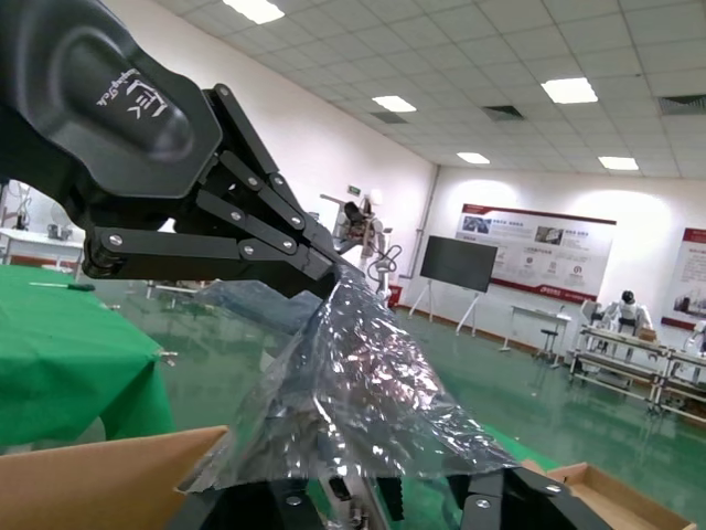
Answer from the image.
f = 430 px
Tell me the width of the dark board near <455, 262> in the real world. [m] Just the number.
0.88
What is the depth value of the dark board near <455, 262>? [m] Just the number.
8.71
